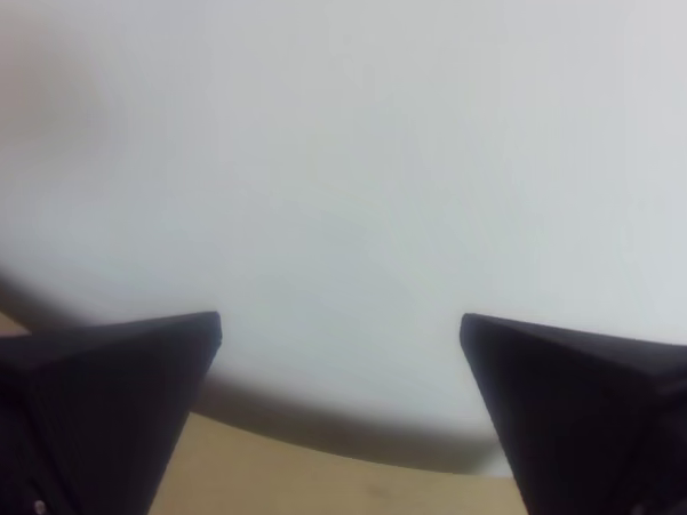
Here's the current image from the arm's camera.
Relative to the camera, point (230,51) sits at a depth of 0.33m.
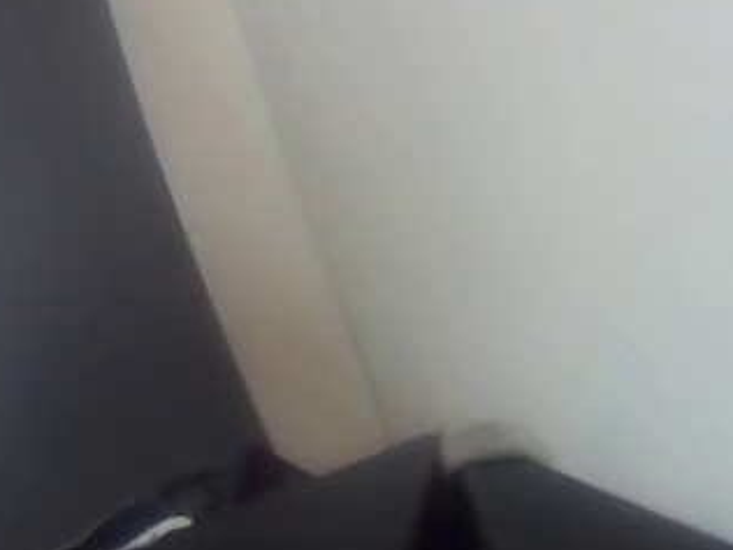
Relative to the camera, point (128,305) sits at a depth of 1.75m.
